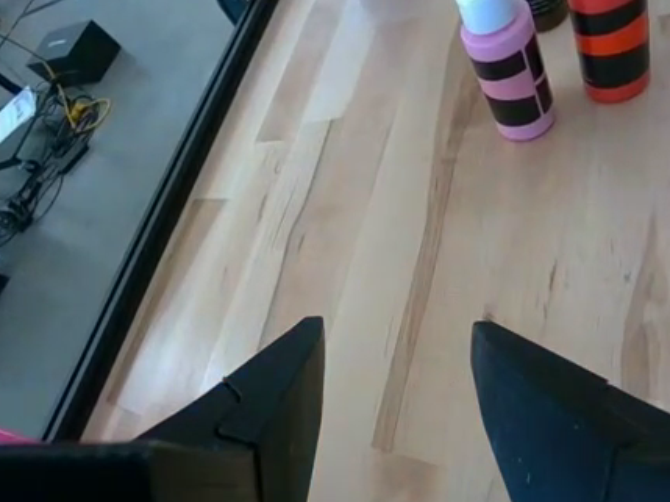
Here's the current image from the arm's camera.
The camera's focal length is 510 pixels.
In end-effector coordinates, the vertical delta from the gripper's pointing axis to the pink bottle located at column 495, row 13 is 7.9 cm up.
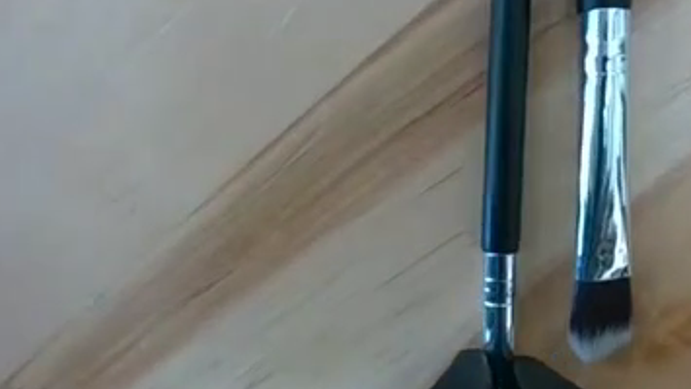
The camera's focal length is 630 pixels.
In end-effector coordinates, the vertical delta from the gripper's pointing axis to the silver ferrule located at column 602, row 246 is 2.8 cm up.
